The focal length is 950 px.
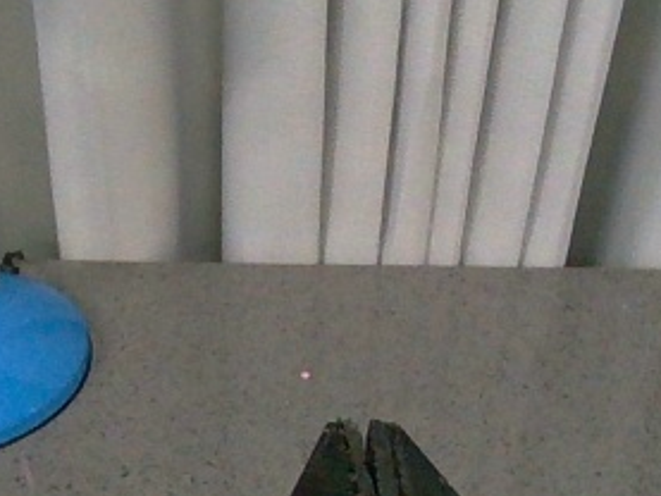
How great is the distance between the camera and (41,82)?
0.53 m

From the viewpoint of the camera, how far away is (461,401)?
49.6 cm

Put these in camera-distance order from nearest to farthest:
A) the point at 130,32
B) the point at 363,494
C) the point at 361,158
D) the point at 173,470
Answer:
the point at 363,494 → the point at 173,470 → the point at 130,32 → the point at 361,158

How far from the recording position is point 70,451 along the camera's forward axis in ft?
1.47

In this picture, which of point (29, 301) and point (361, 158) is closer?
point (29, 301)

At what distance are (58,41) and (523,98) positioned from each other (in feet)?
0.84

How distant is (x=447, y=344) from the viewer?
1.755ft

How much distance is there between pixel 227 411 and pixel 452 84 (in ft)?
0.70

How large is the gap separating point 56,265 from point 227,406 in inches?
6.53

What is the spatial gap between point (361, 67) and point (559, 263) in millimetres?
193

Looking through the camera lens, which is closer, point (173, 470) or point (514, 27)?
point (173, 470)

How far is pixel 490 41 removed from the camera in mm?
511

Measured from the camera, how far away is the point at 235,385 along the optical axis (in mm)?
494

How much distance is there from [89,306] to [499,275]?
250 mm

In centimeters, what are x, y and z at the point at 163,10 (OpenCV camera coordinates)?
(-9.1, -12.9, 50.7)

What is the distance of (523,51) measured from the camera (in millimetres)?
515

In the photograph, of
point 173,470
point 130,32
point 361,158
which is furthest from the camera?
point 361,158

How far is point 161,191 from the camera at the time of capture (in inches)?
22.46

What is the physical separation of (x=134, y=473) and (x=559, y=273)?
299 mm

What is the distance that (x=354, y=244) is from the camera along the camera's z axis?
58.7 centimetres

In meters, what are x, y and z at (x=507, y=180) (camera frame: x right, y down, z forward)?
(0.103, -0.040, 0.566)

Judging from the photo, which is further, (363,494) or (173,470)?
(173,470)

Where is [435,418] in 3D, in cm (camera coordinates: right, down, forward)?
(5.2, 8.6, 48.4)
